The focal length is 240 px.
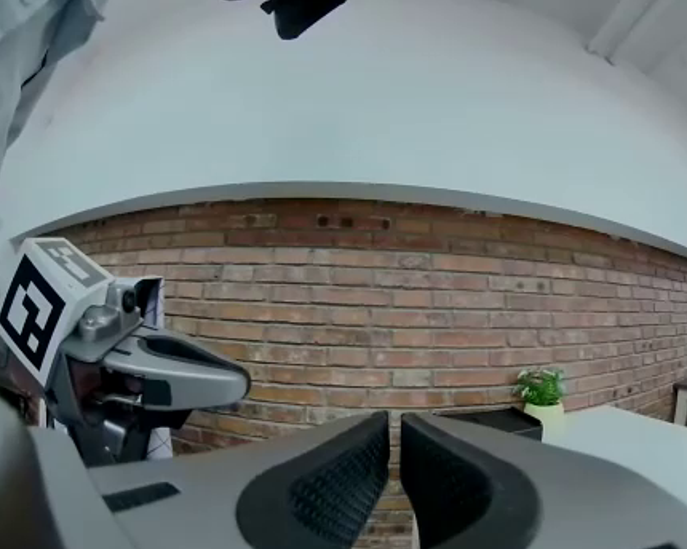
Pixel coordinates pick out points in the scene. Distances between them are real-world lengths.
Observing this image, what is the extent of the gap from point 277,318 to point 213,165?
0.509 metres

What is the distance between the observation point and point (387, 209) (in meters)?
0.766

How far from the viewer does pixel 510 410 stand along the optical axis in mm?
513

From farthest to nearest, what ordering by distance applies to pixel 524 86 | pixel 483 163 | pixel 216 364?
pixel 524 86, pixel 483 163, pixel 216 364

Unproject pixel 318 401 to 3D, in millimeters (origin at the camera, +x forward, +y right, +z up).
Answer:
(663, -82, -368)

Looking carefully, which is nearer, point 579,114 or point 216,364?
point 216,364

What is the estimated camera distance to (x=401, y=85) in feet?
2.277

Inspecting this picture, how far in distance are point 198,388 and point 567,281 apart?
1.024 m

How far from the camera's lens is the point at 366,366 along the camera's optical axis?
2.194ft

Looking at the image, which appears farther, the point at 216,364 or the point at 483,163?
the point at 483,163

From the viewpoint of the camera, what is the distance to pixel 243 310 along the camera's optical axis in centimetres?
75.3

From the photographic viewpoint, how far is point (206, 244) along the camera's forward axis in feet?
2.690

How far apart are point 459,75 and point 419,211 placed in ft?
1.853

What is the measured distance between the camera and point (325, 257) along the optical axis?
75.6cm

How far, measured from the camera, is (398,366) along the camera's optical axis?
2.156 feet

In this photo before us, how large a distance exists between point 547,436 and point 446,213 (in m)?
0.766

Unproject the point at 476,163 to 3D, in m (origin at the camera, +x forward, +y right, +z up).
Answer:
(0.611, 0.379, 0.337)

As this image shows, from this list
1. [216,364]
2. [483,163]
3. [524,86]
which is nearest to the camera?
[216,364]

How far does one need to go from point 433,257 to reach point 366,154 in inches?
14.47

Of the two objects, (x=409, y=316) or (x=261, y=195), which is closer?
(x=409, y=316)

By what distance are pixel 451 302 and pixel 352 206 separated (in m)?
0.440

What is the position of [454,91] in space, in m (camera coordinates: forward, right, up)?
(0.676, 0.353, 0.648)

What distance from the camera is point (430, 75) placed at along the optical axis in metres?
0.699
